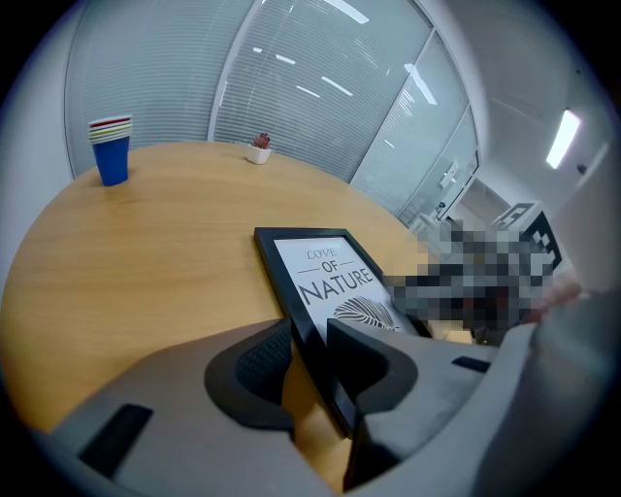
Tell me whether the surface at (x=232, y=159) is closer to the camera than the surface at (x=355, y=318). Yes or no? no
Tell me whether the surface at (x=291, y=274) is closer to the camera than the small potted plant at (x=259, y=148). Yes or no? yes
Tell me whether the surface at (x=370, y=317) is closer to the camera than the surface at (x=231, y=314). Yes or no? no
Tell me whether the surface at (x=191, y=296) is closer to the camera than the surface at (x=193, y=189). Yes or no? yes
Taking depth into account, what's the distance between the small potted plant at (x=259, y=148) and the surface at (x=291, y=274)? Close to 39.3 cm.
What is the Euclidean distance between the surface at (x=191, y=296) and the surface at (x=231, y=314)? That's roughly 3.5 cm.
